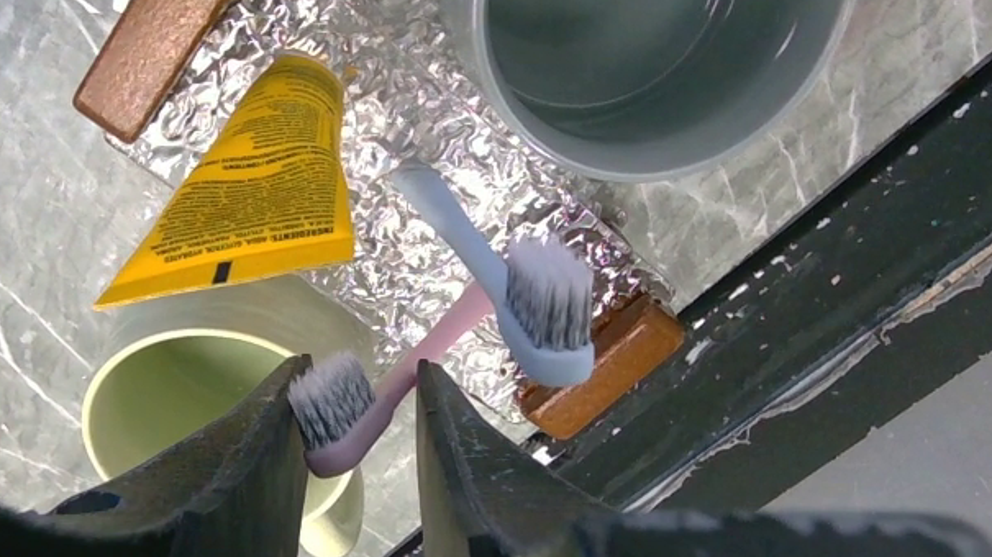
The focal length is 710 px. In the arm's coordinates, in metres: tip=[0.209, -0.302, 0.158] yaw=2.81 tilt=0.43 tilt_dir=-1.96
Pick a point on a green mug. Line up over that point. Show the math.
Green mug: pixel (176, 393)
Where the gripper would land: (364, 374)
Gap right in the image ≈ -0.080 m
Gap up in the image ≈ -0.087 m
Image right, in the arm's axes = (cos(yaw), sin(yaw)) = (cos(2.81), sin(2.81)) = (-0.946, 0.326)
Image up, in the arm's axes = (-sin(yaw), cos(yaw)) = (-0.326, -0.946)
Move = gap right × image right + gap up × image up = -0.080 × (-0.946, 0.326) + (-0.087) × (-0.326, -0.946) = (0.104, 0.056) m
Goal = tip + move = (0.209, -0.302) + (0.104, 0.056) = (0.313, -0.246) m
Length of the move = √(0.104² + 0.056²) = 0.118 m
Already lined up (within 0.02 m)? 0.118 ≥ 0.02, so no
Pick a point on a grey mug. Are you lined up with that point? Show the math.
Grey mug: pixel (651, 9)
Where the gripper would land: (364, 374)
Gap right in the image ≈ 0.095 m
Gap up in the image ≈ 0.063 m
Image right, in the arm's axes = (cos(yaw), sin(yaw)) = (cos(2.81), sin(2.81)) = (-0.946, 0.326)
Image up, in the arm's axes = (-sin(yaw), cos(yaw)) = (-0.326, -0.946)
Move = gap right × image right + gap up × image up = 0.095 × (-0.946, 0.326) + 0.063 × (-0.326, -0.946) = (-0.110, -0.029) m
Goal = tip + move = (0.209, -0.302) + (-0.110, -0.029) = (0.099, -0.331) m
Length of the move = √((-0.110)² + (-0.029)²) = 0.114 m
Lined up (within 0.02 m)? 0.114 ≥ 0.02, so no
